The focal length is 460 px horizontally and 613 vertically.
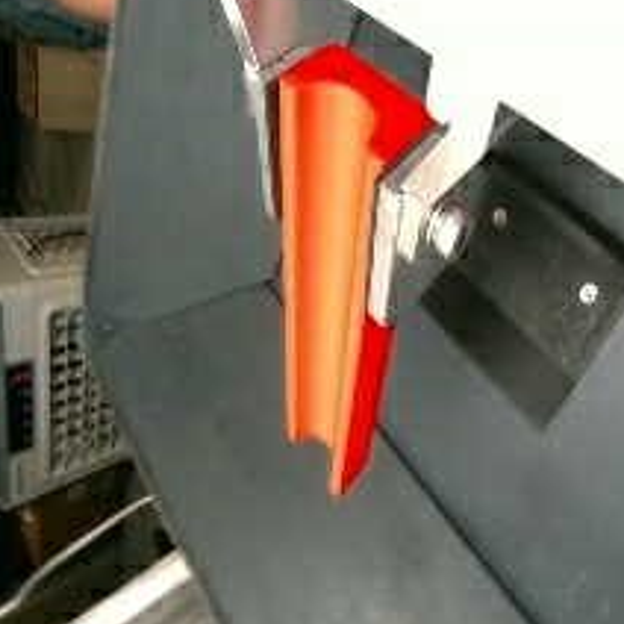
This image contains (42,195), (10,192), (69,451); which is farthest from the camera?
(10,192)

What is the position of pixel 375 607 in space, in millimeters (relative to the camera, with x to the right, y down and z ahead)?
(56, 197, 400)

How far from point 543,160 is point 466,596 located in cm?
27.5

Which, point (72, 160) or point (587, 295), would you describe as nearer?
point (587, 295)

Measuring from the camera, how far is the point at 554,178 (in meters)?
0.333

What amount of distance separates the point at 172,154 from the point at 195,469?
0.822 ft

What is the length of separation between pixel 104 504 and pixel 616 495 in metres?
2.446

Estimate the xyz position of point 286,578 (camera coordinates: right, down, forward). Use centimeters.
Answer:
(-2.3, 18.8, 42.6)

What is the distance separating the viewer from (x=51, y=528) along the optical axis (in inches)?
94.13

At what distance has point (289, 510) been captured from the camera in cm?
44.7

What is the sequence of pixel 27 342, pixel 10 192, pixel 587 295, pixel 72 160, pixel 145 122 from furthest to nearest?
pixel 10 192 > pixel 72 160 > pixel 27 342 > pixel 145 122 > pixel 587 295

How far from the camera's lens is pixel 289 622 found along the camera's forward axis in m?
0.412

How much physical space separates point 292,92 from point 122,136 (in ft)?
1.355

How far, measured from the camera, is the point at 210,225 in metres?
0.516

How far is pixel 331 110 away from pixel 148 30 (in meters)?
0.380

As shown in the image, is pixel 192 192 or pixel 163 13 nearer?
pixel 163 13

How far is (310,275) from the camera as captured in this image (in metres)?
0.168

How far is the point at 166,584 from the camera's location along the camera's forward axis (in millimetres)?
481

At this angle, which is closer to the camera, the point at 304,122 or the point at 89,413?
the point at 304,122

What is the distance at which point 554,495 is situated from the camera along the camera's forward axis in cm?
35.5

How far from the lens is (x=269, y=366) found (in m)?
0.510

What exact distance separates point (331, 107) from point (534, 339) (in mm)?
279

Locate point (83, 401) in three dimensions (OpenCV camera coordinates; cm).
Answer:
(-63.2, 18.7, 127.0)
